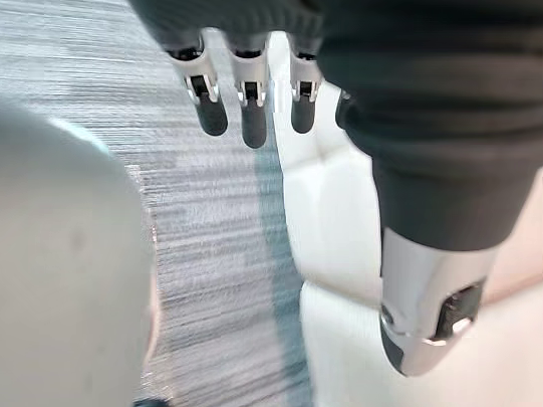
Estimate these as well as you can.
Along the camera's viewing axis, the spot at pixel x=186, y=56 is 11.7 centimetres out.
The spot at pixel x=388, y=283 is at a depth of 7.3 centimetres.
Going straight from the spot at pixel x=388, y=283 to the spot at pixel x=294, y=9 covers 6.5 centimetres.
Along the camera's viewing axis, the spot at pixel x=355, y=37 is 5.4 centimetres out.
